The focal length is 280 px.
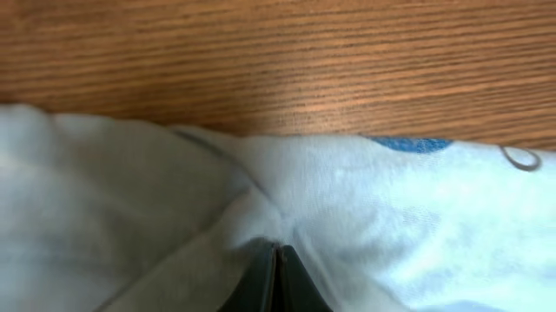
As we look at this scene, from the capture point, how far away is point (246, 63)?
0.110m

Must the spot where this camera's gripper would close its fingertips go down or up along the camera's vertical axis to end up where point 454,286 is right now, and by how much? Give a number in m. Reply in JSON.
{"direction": "down", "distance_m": 0.019}

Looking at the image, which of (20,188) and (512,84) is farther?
(512,84)

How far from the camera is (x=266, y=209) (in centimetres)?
10.7

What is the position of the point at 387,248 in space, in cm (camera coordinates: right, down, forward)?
(4.2, 3.6, 11.0)

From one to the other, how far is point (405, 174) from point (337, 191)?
0.028 m

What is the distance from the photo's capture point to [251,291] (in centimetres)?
6.2

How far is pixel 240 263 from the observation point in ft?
0.344

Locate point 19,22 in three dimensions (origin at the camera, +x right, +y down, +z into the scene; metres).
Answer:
(-0.095, -0.049, 0.102)

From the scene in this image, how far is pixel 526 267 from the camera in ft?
0.380

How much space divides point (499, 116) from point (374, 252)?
3.15 inches

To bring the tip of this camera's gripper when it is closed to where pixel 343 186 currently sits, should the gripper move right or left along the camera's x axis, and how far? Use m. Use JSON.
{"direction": "right", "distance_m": 0.026}

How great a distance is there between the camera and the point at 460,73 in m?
0.118

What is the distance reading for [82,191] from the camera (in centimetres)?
10.1

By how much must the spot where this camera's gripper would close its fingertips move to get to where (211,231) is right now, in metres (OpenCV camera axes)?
(-0.024, -0.005, 0.011)

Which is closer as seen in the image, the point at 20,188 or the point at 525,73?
the point at 20,188

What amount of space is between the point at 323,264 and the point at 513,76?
0.114 m

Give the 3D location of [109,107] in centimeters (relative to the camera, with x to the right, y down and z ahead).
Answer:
(-6.4, -1.8, 10.5)

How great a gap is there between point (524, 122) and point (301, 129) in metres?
0.098

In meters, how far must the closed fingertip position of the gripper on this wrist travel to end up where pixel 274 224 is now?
0.015

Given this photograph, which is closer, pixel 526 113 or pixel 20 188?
pixel 20 188

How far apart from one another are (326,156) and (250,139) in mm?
30

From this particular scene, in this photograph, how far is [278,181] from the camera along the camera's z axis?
0.354 feet

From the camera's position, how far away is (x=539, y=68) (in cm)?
12.2
